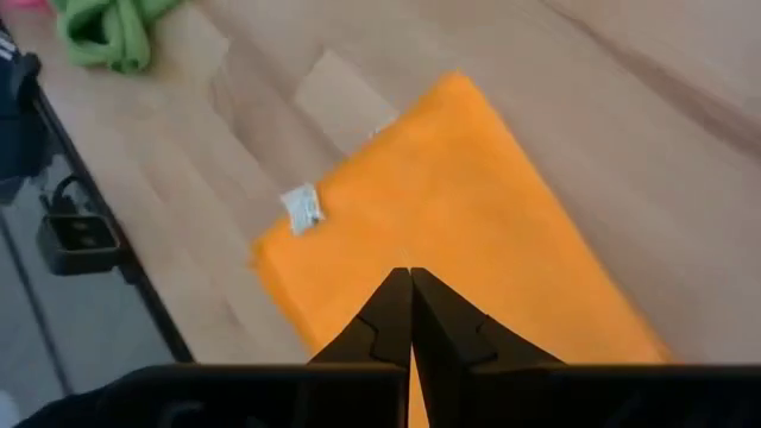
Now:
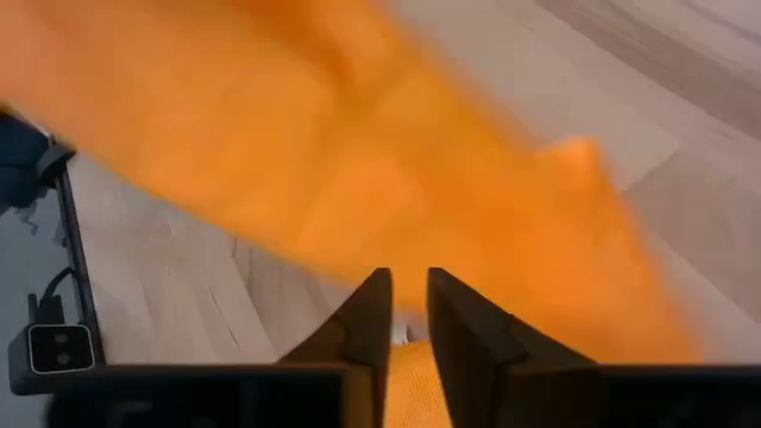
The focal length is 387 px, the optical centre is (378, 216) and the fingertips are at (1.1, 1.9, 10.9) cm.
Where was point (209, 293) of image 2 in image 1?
[204, 152]
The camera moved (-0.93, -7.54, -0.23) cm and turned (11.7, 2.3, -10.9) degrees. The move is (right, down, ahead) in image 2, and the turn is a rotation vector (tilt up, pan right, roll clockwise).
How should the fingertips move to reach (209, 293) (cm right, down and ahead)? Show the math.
In image 1: (204, 152)
Lens distortion: small
With the camera's turn undone = (204, 152) rotated by (-11.7, -2.3, 10.9) degrees = (197, 198)
Parallax in y = 198 - 293 = -95 px
Pixels from centre = 198 - 216 = -18 px
Depth = (focal length * move down - pixels from centre * move ahead) / parallax = (387 * (-7.54) - (-18) * (-0.23)) / (-95) = (-2917.98 - 4.14) / (-95) = -2922.12 / (-95) = 30.8 cm
Right of the camera = (x - centre x) * depth / focal length = (209 - 378) * 30.8 / 387 = -13.5 cm
Down from the camera = (y - centre y) * depth / focal length = (293 - 216) * 30.8 / 387 = 6.1 cm
From the fingertips = (right, down, depth) - fingertips = (-13.5, 6.1, 30.8) - (1.1, 1.9, 10.9) = (-14.6, 4.2, 19.9) cm
Between the fingers? no
